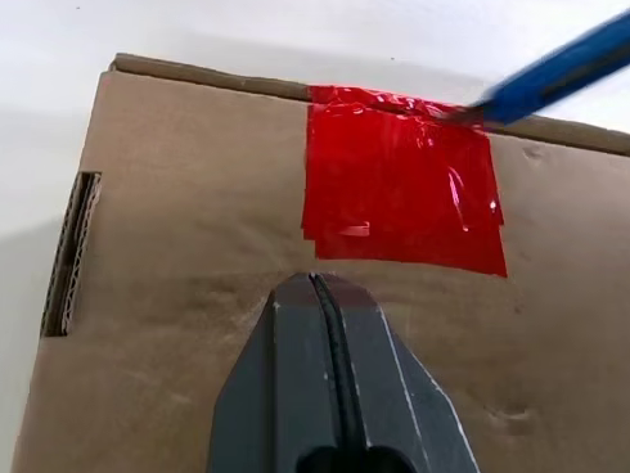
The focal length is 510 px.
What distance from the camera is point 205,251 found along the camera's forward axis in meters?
0.10

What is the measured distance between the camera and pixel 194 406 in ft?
0.29

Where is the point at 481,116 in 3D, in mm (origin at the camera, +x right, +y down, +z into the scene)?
(42, -30, 132)

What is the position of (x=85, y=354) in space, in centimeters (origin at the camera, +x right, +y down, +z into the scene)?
(-4.2, 2.2, 8.9)

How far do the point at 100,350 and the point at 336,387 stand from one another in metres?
0.05

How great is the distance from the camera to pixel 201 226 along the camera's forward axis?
4.18 inches

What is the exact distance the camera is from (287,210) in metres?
0.11

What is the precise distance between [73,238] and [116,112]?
0.03 metres

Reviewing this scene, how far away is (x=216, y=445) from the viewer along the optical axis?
0.194 ft

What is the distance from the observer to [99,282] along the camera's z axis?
0.315 feet

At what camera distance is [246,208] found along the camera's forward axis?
0.361 ft

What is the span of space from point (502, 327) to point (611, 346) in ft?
0.09

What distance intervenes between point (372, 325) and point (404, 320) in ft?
0.12

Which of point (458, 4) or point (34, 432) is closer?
point (34, 432)

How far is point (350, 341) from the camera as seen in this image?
71mm

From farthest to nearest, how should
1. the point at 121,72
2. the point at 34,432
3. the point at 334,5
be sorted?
1. the point at 334,5
2. the point at 121,72
3. the point at 34,432

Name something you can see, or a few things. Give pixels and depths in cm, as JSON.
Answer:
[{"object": "red tape", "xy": [401, 179], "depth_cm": 12.5}]

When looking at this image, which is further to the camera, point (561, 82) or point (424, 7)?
point (424, 7)
